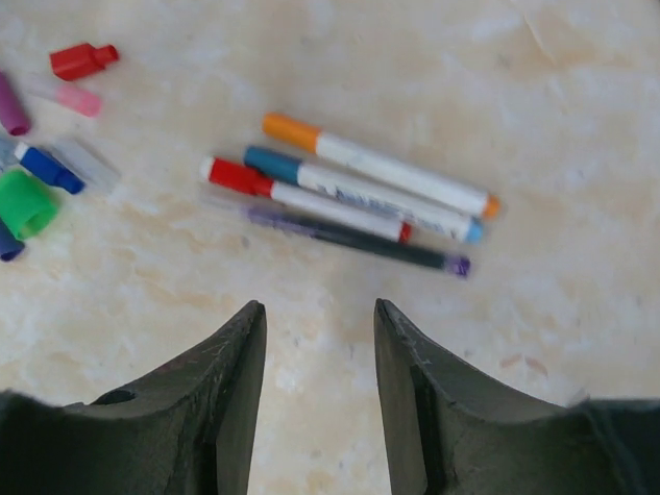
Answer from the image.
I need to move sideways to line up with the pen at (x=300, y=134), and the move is 0.01 meters left.
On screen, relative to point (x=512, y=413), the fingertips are higher.
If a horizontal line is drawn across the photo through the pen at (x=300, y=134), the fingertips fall below it.
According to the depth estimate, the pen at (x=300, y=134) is 0.22 meters from the camera.
